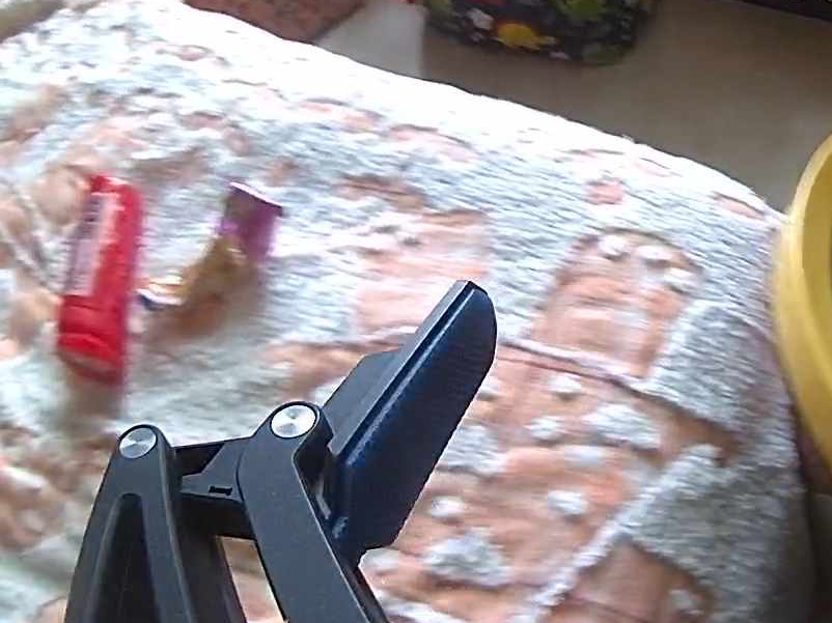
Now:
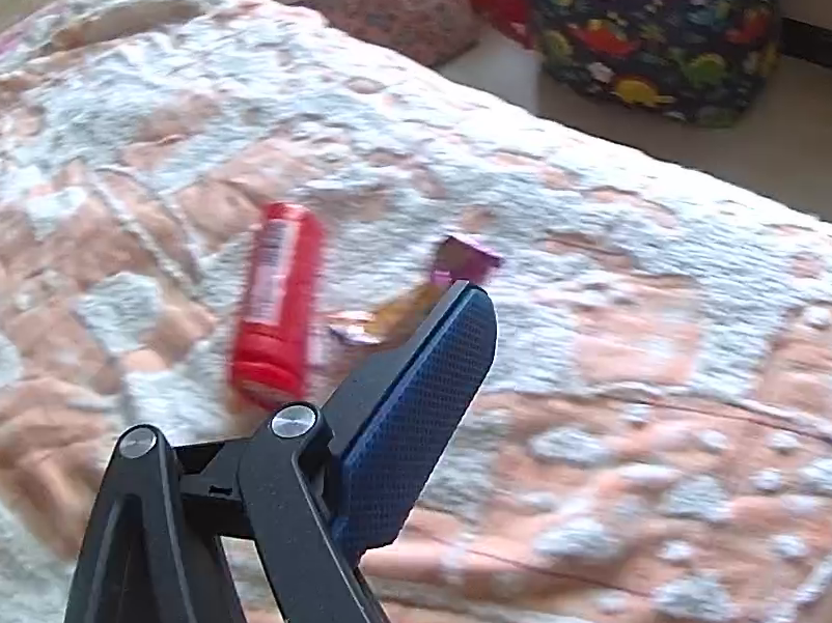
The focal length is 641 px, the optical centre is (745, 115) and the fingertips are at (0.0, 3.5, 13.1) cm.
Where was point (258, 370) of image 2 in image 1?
[77, 342]
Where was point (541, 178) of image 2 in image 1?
[343, 124]
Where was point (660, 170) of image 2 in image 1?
[465, 104]
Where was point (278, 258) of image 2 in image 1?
[96, 230]
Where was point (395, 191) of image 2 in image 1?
[209, 152]
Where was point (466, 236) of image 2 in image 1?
[266, 190]
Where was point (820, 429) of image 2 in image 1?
[607, 371]
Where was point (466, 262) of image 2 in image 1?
[250, 214]
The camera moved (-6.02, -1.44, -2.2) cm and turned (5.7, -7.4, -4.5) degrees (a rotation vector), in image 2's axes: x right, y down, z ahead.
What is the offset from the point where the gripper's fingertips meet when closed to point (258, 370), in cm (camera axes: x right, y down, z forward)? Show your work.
Match in image 1: (77, 342)
Lens distortion: too large to triangulate
Depth ~ 16.9 cm
Right of the camera ~ -17.8 cm
Down from the camera ~ 9.3 cm
Offset = (right, down, depth) - fingertips = (-17.8, 9.3, 16.9) - (0.0, 3.5, 13.1) = (-17.8, 5.8, 3.8) cm
Is that point where the fingertips would close? no
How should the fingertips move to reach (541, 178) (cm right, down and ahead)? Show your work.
Match in image 1: (343, 124)
Lens distortion: too large to triangulate
Depth ~ 32.1 cm
Right of the camera ~ -10.7 cm
Down from the camera ~ 3.3 cm
Offset = (right, down, depth) - fingertips = (-10.7, 3.3, 32.1) - (0.0, 3.5, 13.1) = (-10.7, -0.2, 19.0) cm
Is that point where the fingertips would close? no
